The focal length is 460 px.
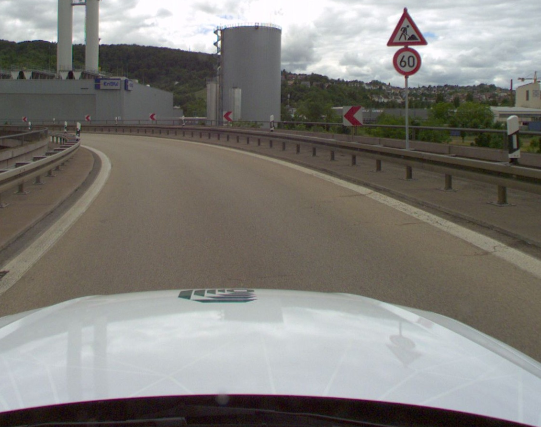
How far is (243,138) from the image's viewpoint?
24249 millimetres

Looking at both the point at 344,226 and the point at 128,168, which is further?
the point at 128,168

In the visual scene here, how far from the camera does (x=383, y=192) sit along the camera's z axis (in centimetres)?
879

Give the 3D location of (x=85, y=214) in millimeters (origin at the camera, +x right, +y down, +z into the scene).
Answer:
(-2986, 43, 7323)

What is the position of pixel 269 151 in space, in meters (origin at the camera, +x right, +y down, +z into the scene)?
(-0.10, -2.23, 17.13)

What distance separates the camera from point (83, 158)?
16694 mm

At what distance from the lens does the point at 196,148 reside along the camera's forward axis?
20.2m

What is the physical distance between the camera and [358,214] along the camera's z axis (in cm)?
716

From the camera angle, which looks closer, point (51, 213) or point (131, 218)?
point (131, 218)

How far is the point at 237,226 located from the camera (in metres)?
6.57

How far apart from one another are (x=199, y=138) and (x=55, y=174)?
590 inches

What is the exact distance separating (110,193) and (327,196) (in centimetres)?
435

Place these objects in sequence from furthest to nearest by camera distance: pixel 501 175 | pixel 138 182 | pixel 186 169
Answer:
1. pixel 186 169
2. pixel 138 182
3. pixel 501 175

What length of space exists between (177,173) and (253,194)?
4.15 meters

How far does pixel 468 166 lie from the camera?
759 centimetres

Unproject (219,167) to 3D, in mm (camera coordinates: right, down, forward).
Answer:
(-1529, -1312, 13441)

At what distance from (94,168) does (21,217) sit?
24.0 feet

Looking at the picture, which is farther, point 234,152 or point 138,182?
point 234,152

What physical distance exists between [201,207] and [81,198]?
8.85 feet

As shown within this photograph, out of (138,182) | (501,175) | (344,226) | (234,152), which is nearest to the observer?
(344,226)

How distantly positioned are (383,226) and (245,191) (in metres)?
3.53

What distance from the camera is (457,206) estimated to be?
7.24 m

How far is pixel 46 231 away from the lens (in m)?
6.26
